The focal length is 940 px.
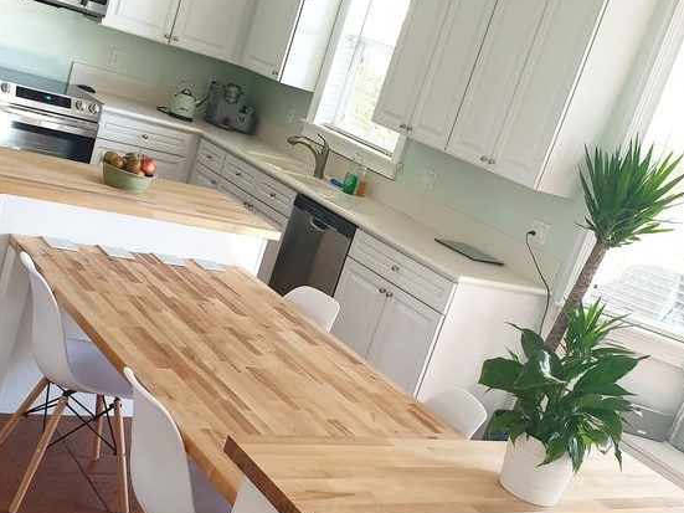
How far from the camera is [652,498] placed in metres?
2.32

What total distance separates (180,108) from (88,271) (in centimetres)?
348

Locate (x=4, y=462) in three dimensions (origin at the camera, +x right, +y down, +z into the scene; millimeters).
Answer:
(-1178, 719, 3228)

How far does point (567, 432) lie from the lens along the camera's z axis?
1977 mm

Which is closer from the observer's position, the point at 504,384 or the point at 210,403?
the point at 504,384

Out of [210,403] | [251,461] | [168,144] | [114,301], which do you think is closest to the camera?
[251,461]

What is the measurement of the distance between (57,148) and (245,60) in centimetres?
157

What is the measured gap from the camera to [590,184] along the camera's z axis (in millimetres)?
4616

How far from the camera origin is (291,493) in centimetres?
169

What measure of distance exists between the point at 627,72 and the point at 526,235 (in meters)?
0.92

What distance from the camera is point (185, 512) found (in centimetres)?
224

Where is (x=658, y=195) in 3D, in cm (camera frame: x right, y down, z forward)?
(134, -26, 403)

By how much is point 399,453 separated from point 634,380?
263 cm

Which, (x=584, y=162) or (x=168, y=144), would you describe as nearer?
(x=584, y=162)

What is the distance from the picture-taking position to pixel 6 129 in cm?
560

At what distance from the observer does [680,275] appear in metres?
4.40

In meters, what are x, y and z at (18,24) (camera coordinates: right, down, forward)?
(-2.15, -1.54, 6.18)

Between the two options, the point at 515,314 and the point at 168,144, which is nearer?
the point at 515,314

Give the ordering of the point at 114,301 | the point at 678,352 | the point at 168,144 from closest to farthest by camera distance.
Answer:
the point at 114,301
the point at 678,352
the point at 168,144

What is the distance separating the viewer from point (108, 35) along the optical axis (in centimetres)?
657

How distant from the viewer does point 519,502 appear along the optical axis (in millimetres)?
2018

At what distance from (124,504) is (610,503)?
167cm

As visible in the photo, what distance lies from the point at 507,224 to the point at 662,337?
1.00 meters
